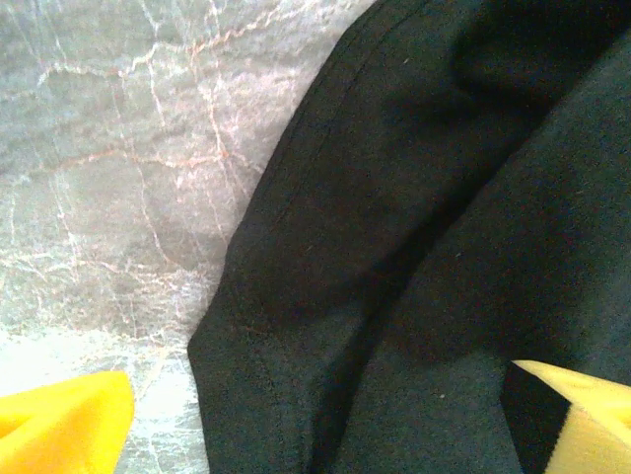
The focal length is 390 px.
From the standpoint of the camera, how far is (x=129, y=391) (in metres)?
0.095

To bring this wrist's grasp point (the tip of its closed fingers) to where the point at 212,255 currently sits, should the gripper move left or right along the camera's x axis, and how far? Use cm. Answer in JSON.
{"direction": "left", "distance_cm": 2.9}

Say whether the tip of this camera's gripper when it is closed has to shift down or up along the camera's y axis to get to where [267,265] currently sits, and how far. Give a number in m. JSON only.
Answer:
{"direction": "up", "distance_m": 0.027}

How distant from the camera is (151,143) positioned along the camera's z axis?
10.5 centimetres

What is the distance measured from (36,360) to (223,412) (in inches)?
2.24

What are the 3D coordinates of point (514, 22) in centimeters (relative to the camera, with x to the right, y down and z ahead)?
(5.4, -5.7, 10.2)

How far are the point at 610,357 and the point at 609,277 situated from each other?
0.093 feet

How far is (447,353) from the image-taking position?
0.104 metres

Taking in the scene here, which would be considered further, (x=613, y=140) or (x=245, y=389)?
(x=245, y=389)

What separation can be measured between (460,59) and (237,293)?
8.8 cm

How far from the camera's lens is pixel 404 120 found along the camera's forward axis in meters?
0.103

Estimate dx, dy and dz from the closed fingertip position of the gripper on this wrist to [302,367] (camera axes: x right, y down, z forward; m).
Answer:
(-0.004, 0.003, 0.019)

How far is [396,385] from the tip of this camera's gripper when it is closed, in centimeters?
2.7

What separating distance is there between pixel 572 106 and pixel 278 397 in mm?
107

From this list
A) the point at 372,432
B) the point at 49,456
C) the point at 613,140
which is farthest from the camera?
the point at 372,432

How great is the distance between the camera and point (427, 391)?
105mm

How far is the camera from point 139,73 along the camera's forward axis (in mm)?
101

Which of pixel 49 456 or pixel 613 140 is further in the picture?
pixel 613 140

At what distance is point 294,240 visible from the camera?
108 millimetres

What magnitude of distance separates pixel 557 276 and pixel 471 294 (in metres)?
0.021

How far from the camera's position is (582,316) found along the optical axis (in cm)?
9.5

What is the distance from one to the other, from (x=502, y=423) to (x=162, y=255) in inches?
4.16

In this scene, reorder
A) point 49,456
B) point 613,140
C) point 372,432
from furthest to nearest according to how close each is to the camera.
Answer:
point 372,432, point 613,140, point 49,456

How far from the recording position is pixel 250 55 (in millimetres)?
103

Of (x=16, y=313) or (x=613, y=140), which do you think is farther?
(x=16, y=313)

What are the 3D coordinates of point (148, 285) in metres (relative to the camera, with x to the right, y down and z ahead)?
(-0.047, 0.014, 0.112)

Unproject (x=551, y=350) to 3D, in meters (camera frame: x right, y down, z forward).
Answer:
(0.061, 0.028, 0.098)
